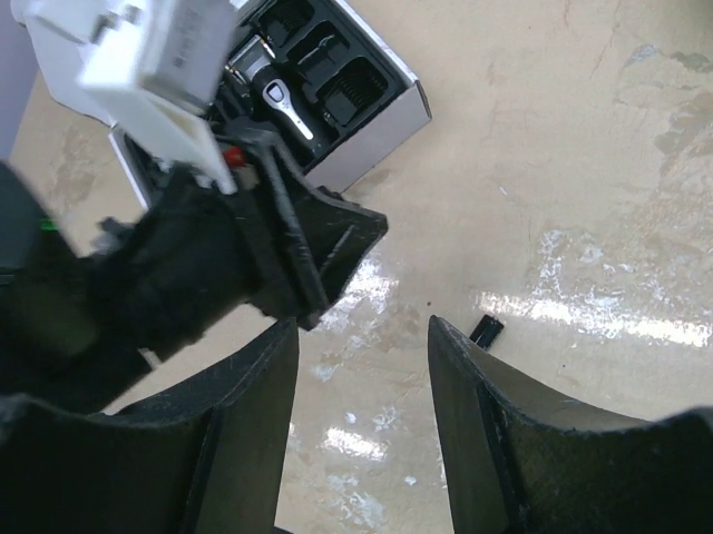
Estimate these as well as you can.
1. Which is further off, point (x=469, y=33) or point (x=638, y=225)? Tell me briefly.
When point (x=469, y=33) and point (x=638, y=225) are compared by camera distance, the farther is point (x=469, y=33).
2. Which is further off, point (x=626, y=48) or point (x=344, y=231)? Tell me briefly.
When point (x=626, y=48) and point (x=344, y=231) are compared by camera distance, the farther is point (x=626, y=48).
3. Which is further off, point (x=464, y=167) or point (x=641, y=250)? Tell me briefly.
When point (x=464, y=167) and point (x=641, y=250) are compared by camera distance, the farther is point (x=464, y=167).
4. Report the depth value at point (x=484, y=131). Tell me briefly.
The range from the camera to point (x=484, y=131) is 395mm.
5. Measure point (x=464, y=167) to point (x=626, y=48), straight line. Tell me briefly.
The vector from point (x=464, y=167) to point (x=626, y=48) has a length of 166mm.
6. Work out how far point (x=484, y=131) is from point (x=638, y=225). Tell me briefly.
Measured point to point, point (x=484, y=131) and point (x=638, y=225) are 150mm apart.
